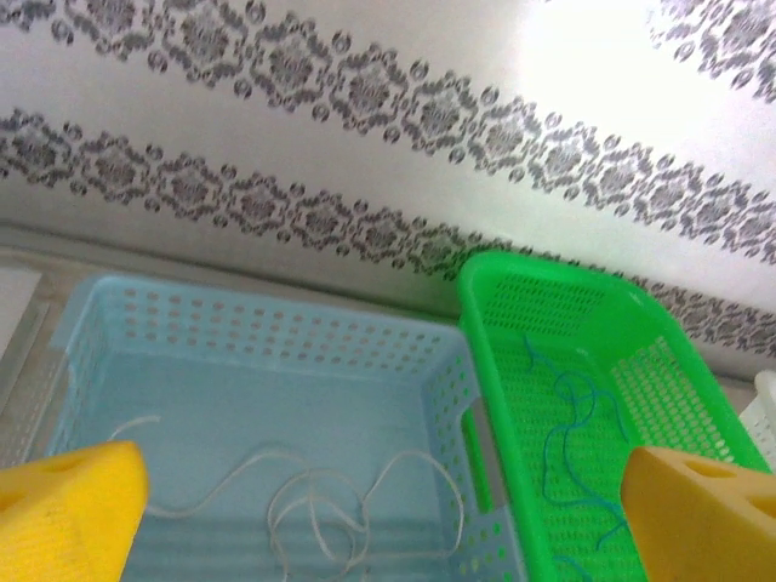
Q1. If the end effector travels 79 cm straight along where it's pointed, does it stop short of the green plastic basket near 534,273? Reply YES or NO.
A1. NO

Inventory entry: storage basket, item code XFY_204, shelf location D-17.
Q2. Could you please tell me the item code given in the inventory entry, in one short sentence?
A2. The item code is XFY_204.

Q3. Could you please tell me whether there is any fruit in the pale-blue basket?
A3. No, there isn't any.

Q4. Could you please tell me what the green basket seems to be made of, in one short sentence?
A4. The green basket seems to be made of plastic.

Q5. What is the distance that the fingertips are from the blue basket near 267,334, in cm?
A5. 29.8 cm

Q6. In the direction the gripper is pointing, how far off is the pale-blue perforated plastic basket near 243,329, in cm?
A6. 25.1 cm

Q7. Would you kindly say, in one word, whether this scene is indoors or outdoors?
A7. Indoors

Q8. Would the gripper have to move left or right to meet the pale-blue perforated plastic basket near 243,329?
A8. left

